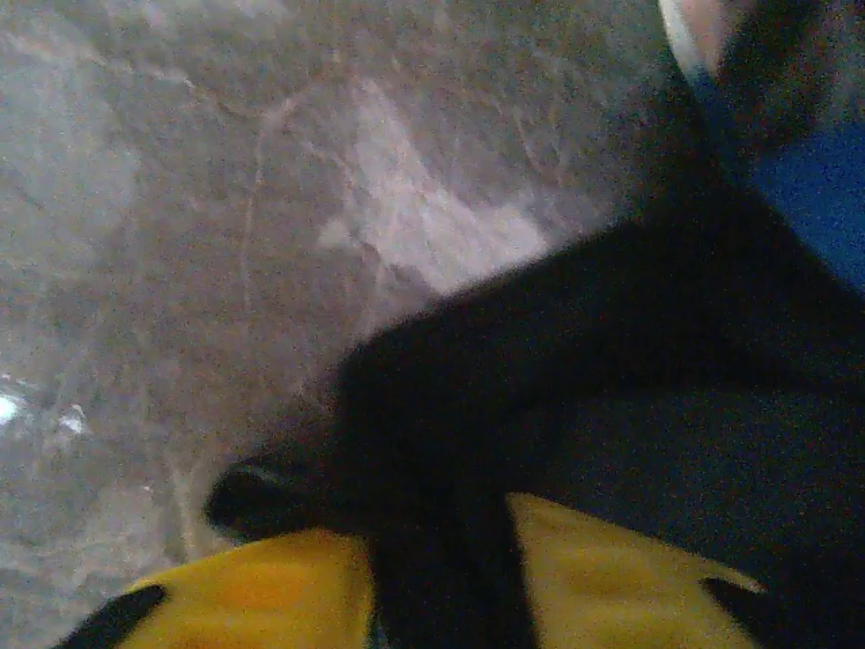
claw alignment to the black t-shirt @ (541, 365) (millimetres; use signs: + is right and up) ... [17, 29]
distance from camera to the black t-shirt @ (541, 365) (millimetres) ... 86
